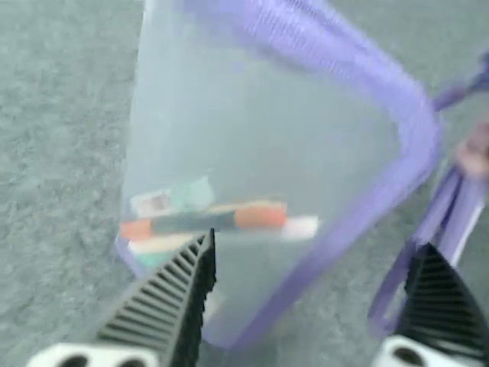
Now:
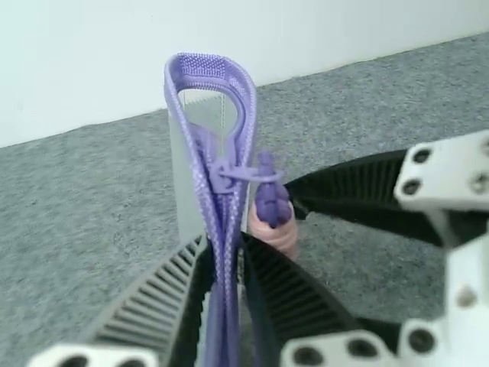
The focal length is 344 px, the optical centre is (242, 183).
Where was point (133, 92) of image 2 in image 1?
out of view
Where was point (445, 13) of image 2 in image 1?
out of view
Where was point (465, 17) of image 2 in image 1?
out of view
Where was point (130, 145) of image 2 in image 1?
[34, 35]
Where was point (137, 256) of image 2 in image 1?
[35, 169]
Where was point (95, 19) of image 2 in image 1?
out of view
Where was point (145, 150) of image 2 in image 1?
[54, 44]
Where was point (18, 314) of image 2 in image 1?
out of view
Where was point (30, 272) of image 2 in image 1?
out of view
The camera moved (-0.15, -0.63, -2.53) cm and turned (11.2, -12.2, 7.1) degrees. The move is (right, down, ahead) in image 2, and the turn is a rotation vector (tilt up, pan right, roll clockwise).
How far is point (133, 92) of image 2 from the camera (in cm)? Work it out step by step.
Same point in image 1: out of view, so can't triangulate
Estimated depth ~ 46.5 cm
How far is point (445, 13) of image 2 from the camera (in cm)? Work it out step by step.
Same point in image 1: out of view, so can't triangulate
Estimated depth ~ 53.8 cm
